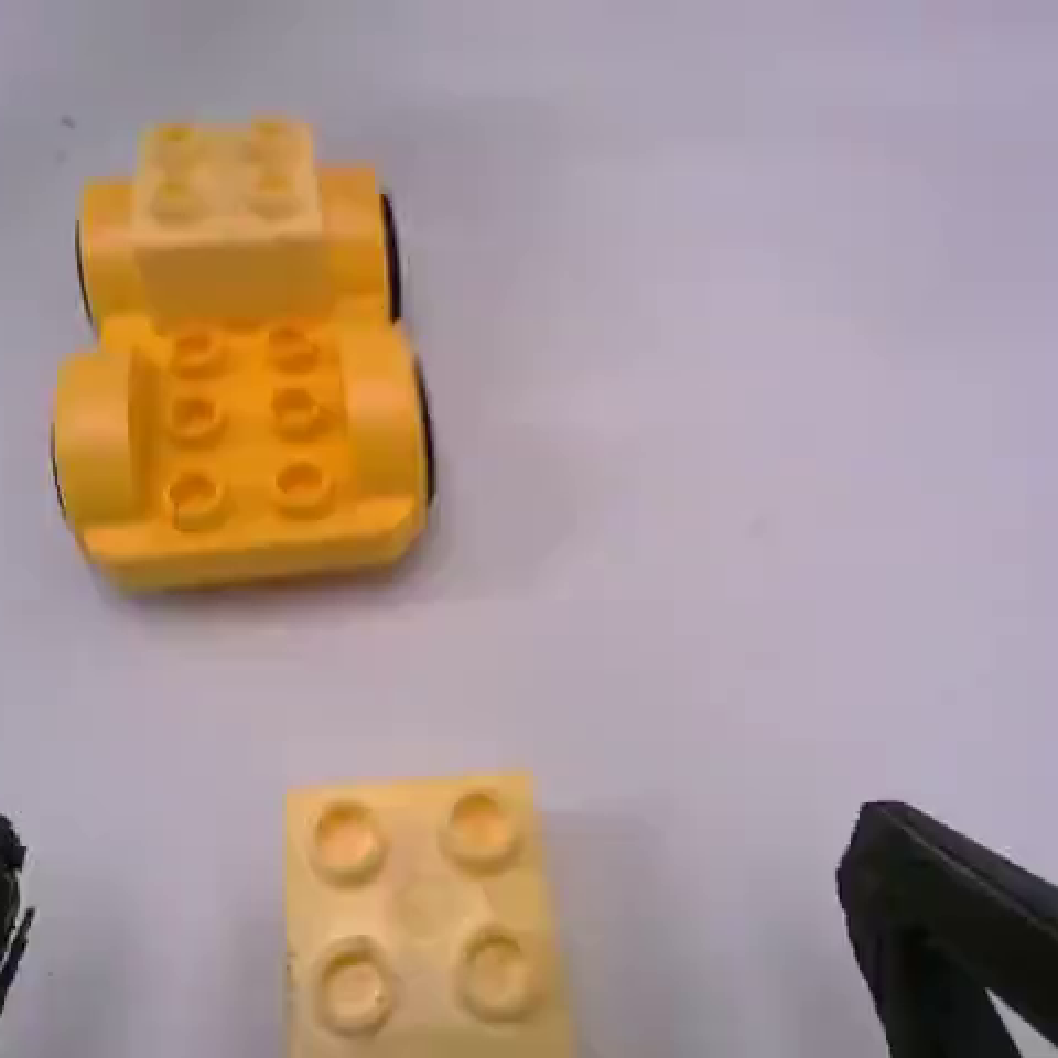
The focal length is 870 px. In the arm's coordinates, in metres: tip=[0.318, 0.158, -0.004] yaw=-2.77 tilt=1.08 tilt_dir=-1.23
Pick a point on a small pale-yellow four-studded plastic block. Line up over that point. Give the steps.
Small pale-yellow four-studded plastic block: at (424, 902)
Spot straight below the gripper: (430, 889)
Error right in the image ≈ -0.001 m
Error up in the image ≈ -0.002 m
Image right, in the arm's axes = (cos(yaw), sin(yaw)) = (cos(-2.77), sin(-2.77)) = (-0.932, -0.363)
Image up, in the arm's axes = (-sin(yaw), cos(yaw)) = (0.363, -0.932)
Move = error right × image right + error up × image up = -0.001 × (-0.932, -0.363) + (-0.002) × (0.363, -0.932) = (0.000, 0.002) m
New position = tip + move = (0.318, 0.158) + (0.000, 0.002) = (0.318, 0.160) m
Distance to move = √(0.000² + 0.002²) = 0.002 m
Lined up before the move (within 0.02 m)? 0.002 < 0.02, so yes
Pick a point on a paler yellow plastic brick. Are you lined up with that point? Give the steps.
Paler yellow plastic brick: at (230, 265)
Spot straight below the gripper: (430, 889)
Error right in the image ≈ -0.035 m
Error up in the image ≈ 0.102 m
Image right, in the arm's axes = (cos(yaw), sin(yaw)) = (cos(-2.77), sin(-2.77)) = (-0.932, -0.363)
Image up, in the arm's axes = (-sin(yaw), cos(yaw)) = (0.363, -0.932)
Move = error right × image right + error up × image up = -0.035 × (-0.932, -0.363) + 0.102 × (0.363, -0.932) = (0.070, -0.082) m
New position = tip + move = (0.318, 0.158) + (0.070, -0.082) = (0.388, 0.076) m
Distance to move = √(0.070² + (-0.082)²) = 0.108 m
Lined up (within 0.02 m)? 0.108 ≥ 0.02, so no
